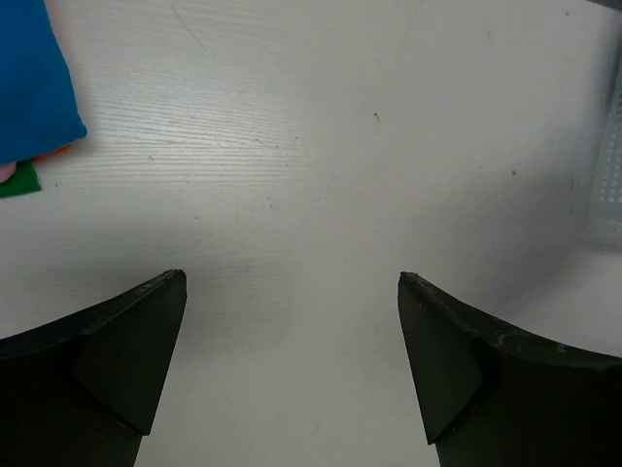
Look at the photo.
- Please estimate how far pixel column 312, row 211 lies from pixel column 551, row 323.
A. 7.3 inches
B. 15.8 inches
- B
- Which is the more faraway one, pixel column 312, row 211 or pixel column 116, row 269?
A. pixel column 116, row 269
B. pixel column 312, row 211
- B
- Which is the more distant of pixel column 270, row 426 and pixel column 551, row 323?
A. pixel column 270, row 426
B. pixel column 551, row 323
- B
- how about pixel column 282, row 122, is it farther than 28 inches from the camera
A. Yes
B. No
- B
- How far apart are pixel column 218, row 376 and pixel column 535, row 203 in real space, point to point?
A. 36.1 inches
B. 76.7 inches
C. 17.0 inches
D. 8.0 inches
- C
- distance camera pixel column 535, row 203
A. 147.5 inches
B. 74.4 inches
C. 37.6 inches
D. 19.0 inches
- D
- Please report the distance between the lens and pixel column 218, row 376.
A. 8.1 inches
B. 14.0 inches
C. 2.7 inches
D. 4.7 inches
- B
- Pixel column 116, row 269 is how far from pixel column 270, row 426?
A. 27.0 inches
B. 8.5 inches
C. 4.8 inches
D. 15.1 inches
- B
